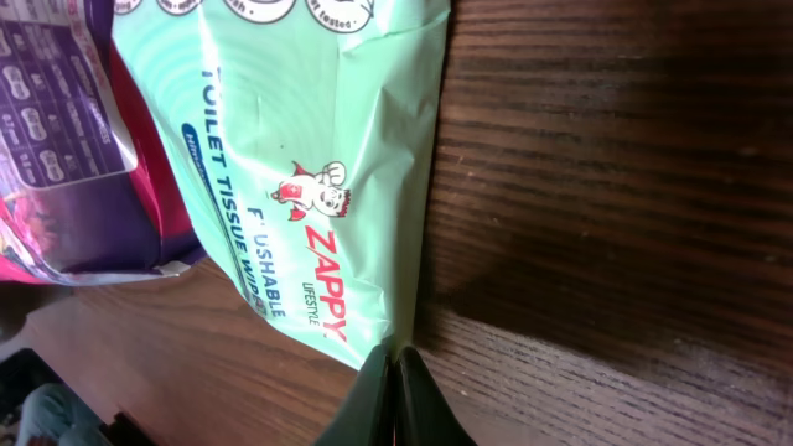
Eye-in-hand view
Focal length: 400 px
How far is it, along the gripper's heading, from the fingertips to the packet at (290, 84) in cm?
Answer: 1.2 centimetres.
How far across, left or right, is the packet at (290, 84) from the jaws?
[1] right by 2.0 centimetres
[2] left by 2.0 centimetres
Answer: [2] left by 2.0 centimetres
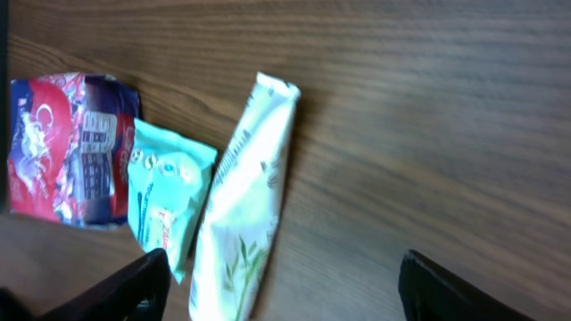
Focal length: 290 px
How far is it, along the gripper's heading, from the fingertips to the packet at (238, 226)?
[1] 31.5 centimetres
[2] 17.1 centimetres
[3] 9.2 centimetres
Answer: [3] 9.2 centimetres
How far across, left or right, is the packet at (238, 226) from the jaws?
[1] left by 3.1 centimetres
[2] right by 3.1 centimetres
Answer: [1] left by 3.1 centimetres
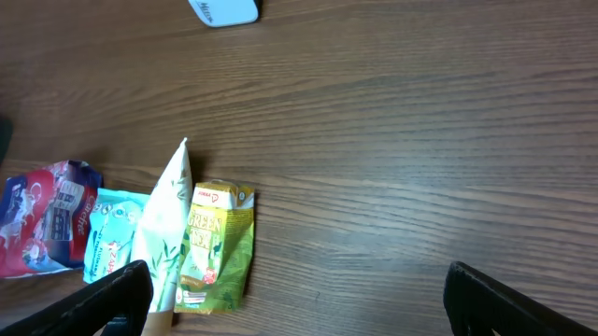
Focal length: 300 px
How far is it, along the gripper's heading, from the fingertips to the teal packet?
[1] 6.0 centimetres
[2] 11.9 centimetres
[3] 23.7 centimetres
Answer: [3] 23.7 centimetres
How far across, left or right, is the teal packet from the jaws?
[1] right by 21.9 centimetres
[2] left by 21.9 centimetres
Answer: [2] left by 21.9 centimetres
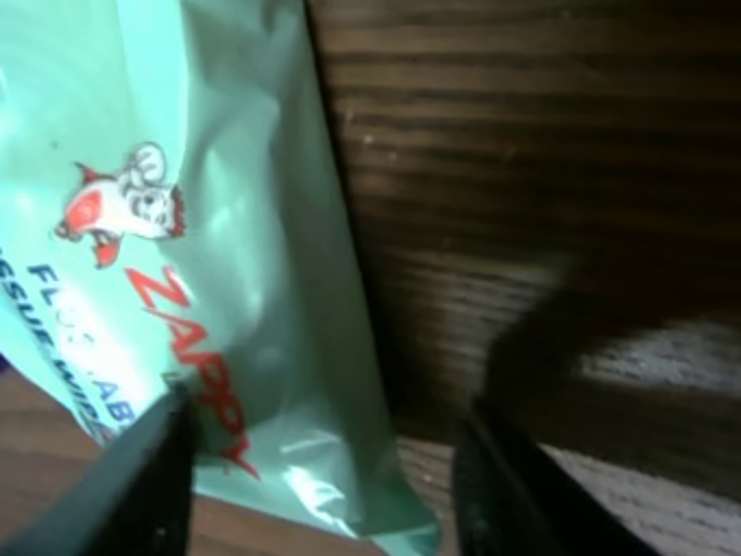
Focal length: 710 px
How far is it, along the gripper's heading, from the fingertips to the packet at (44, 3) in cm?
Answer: 1.3 centimetres.
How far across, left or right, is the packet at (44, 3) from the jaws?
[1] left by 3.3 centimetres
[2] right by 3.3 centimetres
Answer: [1] left by 3.3 centimetres
